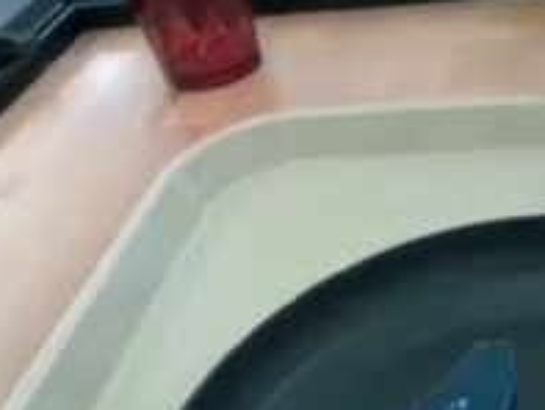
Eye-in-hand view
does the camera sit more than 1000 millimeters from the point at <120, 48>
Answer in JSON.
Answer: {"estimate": false}
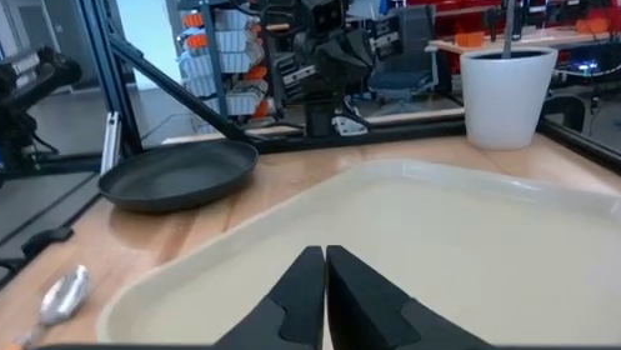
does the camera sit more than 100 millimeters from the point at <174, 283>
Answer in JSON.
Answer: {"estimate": true}
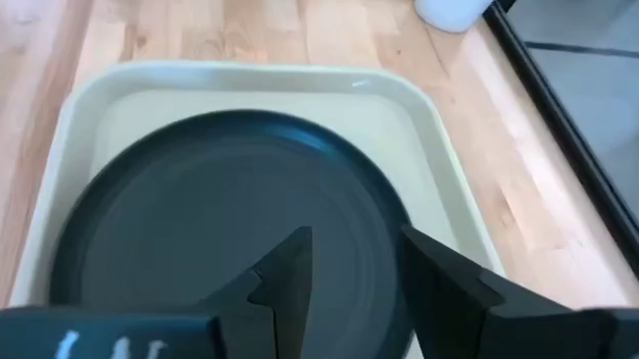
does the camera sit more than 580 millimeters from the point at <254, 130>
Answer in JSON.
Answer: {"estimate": false}
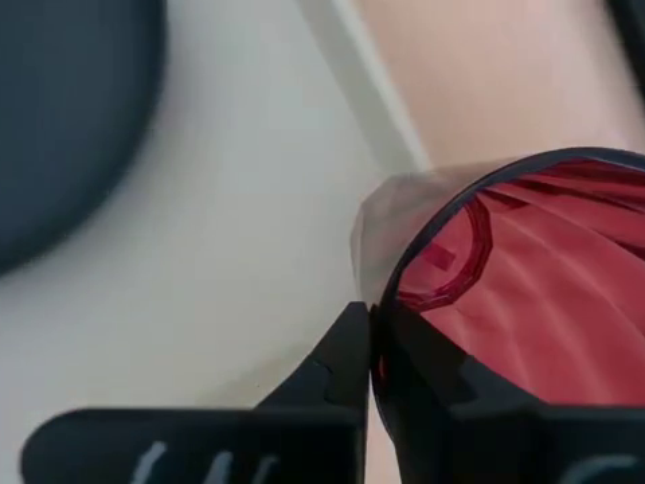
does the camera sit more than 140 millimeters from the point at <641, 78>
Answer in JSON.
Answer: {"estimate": true}
